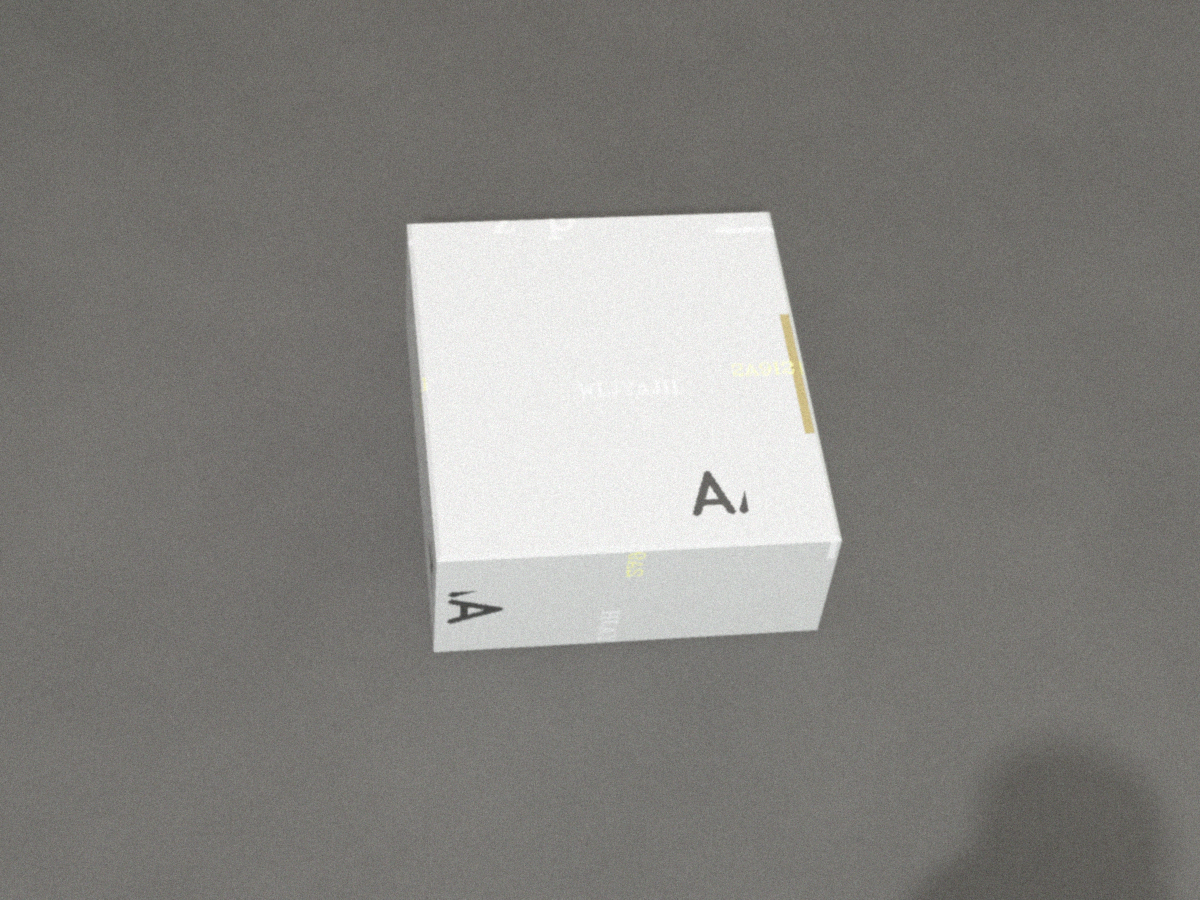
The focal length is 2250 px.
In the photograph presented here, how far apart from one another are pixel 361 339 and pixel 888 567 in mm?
113

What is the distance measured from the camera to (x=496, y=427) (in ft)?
1.30

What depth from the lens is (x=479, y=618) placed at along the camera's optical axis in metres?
0.39

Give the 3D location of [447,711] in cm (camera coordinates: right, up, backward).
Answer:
(-2.7, -4.6, -39.4)

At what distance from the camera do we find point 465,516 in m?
0.38

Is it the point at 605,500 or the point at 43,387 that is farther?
the point at 43,387

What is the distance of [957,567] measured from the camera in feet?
1.38

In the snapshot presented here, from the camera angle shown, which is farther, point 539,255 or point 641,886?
point 539,255

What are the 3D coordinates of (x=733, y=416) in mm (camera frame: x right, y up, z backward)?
(24, 6, -401)

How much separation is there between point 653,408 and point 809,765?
0.07 meters

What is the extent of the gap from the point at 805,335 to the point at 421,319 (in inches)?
3.39

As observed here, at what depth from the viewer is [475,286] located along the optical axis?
41.5 cm

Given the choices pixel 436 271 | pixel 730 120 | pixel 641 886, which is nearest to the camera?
pixel 641 886

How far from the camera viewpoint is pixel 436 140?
1.572 ft

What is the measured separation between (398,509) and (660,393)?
0.182ft

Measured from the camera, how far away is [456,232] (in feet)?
1.39

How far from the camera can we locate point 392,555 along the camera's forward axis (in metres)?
0.41

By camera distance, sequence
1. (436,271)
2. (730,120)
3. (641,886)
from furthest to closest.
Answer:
(730,120)
(436,271)
(641,886)

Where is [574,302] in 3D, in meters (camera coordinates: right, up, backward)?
(-0.005, 0.027, -0.415)

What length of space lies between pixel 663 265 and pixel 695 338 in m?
0.02

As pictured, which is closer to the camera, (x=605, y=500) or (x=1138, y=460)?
(x=605, y=500)

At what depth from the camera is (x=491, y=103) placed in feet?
1.60
